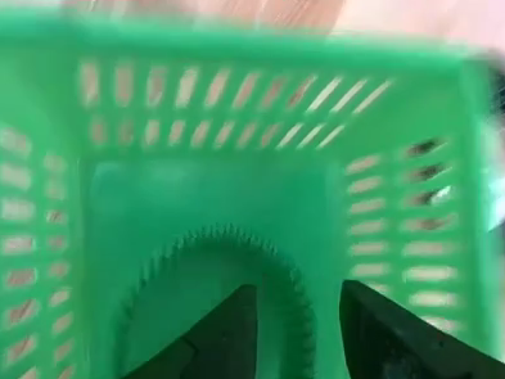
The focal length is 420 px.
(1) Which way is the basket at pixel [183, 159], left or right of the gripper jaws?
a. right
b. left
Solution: b
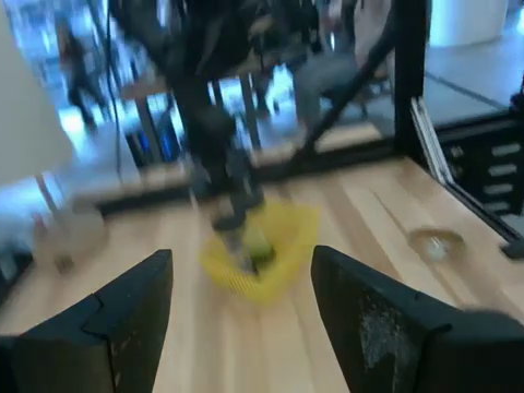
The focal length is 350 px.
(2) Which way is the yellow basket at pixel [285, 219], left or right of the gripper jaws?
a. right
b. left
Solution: a
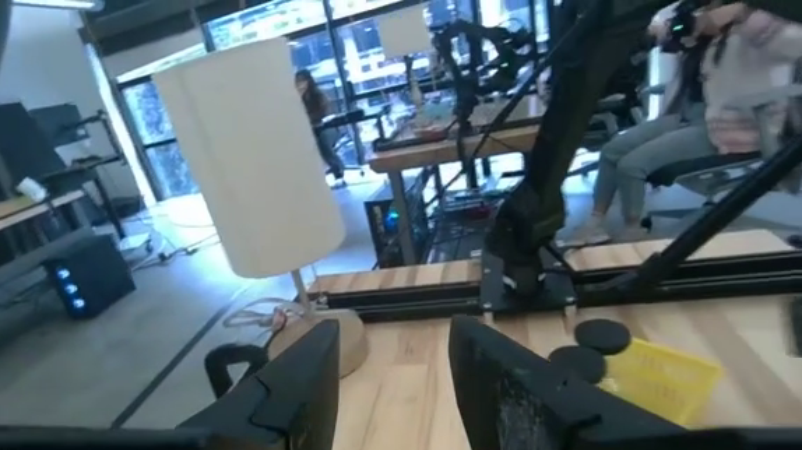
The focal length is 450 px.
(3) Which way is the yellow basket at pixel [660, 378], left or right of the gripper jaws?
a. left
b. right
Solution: b
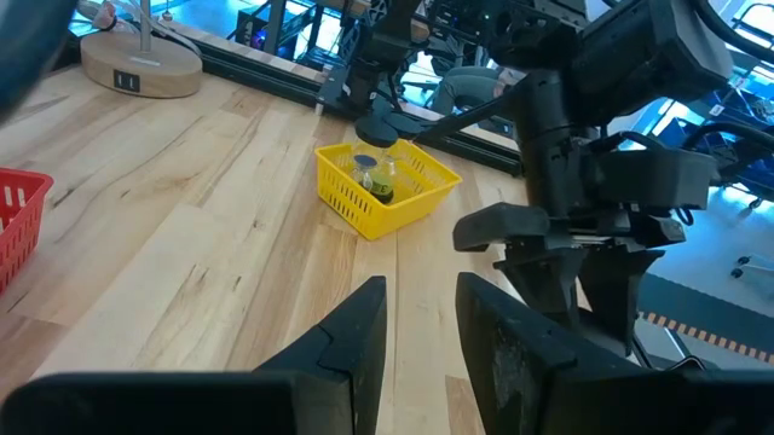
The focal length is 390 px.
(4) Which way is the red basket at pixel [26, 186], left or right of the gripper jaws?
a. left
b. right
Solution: a
